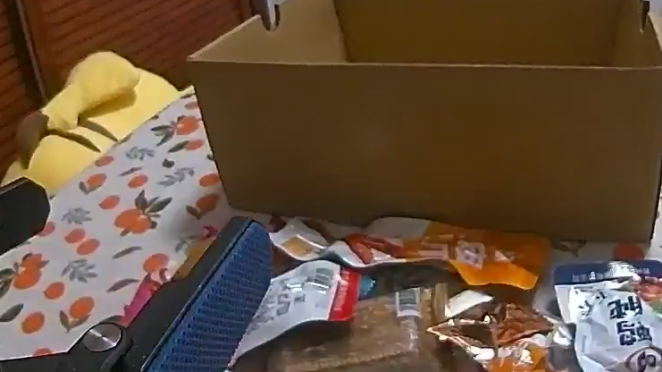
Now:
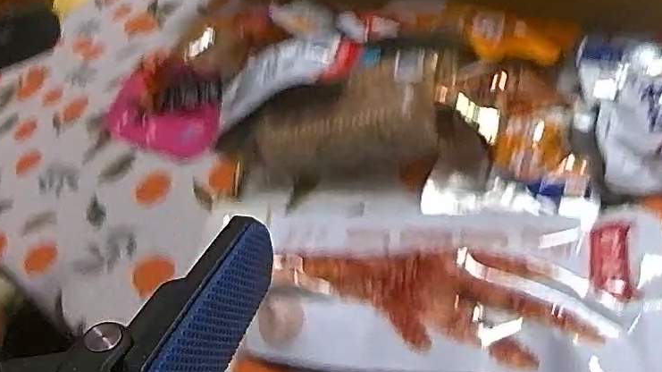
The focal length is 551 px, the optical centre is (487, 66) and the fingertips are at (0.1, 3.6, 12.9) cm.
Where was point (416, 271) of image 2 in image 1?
out of view
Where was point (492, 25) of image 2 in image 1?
[474, 254]
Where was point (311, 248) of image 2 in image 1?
out of view
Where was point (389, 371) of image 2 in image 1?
out of view
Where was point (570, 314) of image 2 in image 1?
out of view
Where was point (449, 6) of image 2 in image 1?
[432, 232]
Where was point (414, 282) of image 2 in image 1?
out of view
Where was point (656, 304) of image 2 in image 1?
out of view
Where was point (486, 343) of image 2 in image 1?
out of view
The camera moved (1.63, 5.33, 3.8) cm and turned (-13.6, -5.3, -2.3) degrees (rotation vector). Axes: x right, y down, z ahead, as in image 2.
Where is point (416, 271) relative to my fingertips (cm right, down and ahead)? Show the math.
Match in image 1: out of view, so can't triangulate
Estimated depth ≈ 16.8 cm
Right of the camera ≈ -2.3 cm
Down from the camera ≈ 6.6 cm
From the fingertips = (right, down, depth) - fingertips = (-2.3, 6.6, 16.8) - (0.1, 3.6, 12.9) = (-2.4, 3.0, 3.9) cm
Between the fingers? no
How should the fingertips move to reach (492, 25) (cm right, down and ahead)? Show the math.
Match in image 1: (474, 254)
Lens distortion: too large to triangulate
Estimated depth ≈ 28.5 cm
Right of the camera = (x - centre x) * depth / focal length = (492 - 487) * 28.5 / 551 = 0.3 cm
Down from the camera = (y - centre y) * depth / focal length = (25 - 66) * 28.5 / 551 = -2.1 cm
From the fingertips = (right, down, depth) - fingertips = (0.3, -2.1, 28.5) - (0.1, 3.6, 12.9) = (0.2, -5.7, 15.6) cm
Between the fingers? no
